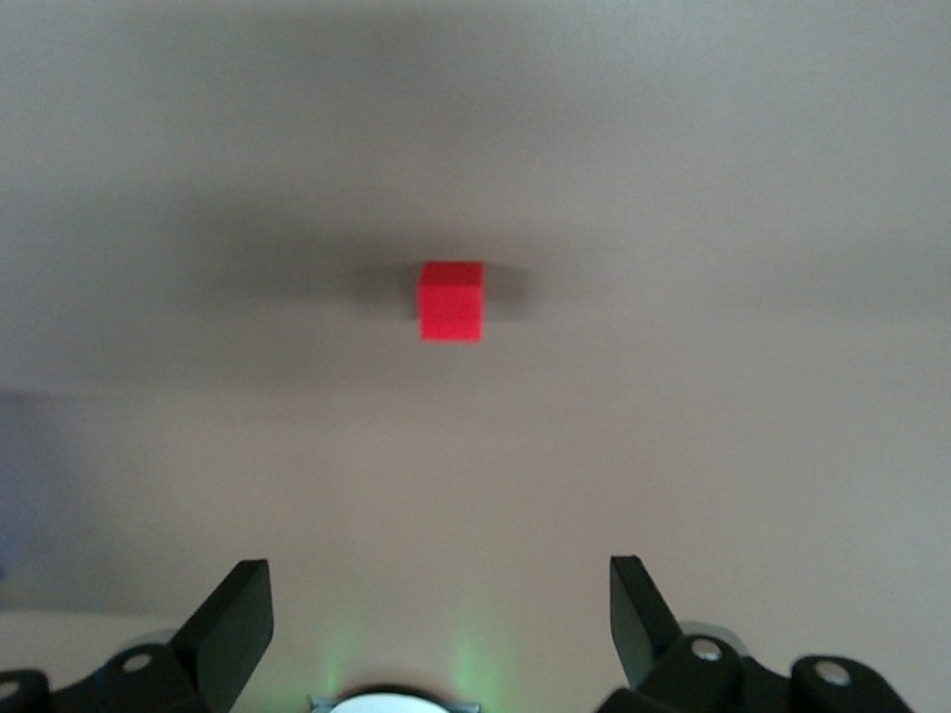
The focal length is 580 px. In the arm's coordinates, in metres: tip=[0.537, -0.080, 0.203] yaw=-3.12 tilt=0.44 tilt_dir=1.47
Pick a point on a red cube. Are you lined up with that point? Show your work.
Red cube: pixel (450, 285)
Where the gripper would land: (473, 297)
Gap right in the image ≈ -0.012 m
Gap up in the image ≈ 0.006 m
Image right, in the arm's axes = (cos(yaw), sin(yaw)) = (cos(-3.12), sin(-3.12)) = (-1.000, -0.022)
Image up, in the arm's axes = (-sin(yaw), cos(yaw)) = (0.022, -1.000)
Move = gap right × image right + gap up × image up = -0.012 × (-1.000, -0.022) + 0.006 × (0.022, -1.000) = (0.012, -0.006) m
Target = tip + move = (0.537, -0.080) + (0.012, -0.006) = (0.549, -0.086) m
Distance to move = √(0.012² + (-0.006)²) = 0.013 m
Lined up (within 0.02 m)? 0.013 < 0.02, so yes
